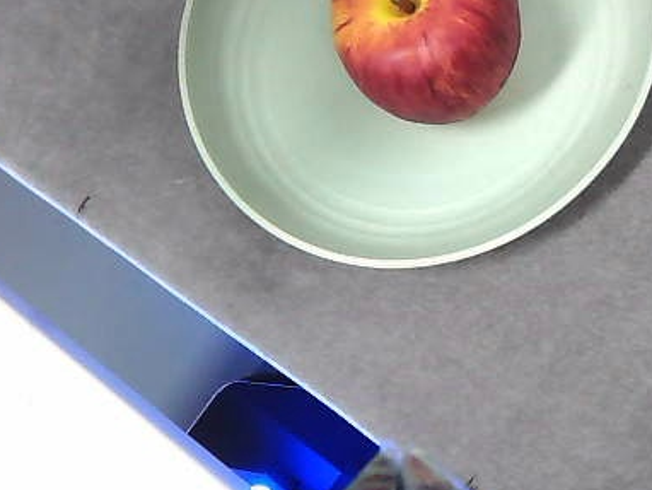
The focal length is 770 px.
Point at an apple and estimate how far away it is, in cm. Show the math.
Pixel: (424, 19)
Endpoints: (331, 19), (519, 19)
Apparent size = 519 - 331 = 188 px
Physical size ≈ 6.8 cm
Distance from the camera = focal length · physical size / apparent size = 770 · 6.8 / 188 = 27.9 cm
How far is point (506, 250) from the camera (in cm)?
32.0
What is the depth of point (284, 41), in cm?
35.3
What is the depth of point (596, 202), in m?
0.314
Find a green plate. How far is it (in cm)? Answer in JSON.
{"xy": [318, 154], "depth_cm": 33.6}
